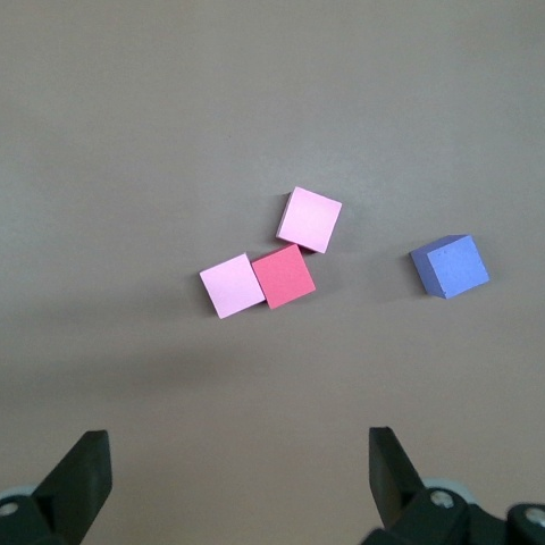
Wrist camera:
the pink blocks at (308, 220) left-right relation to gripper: right
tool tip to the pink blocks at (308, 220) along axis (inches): 14
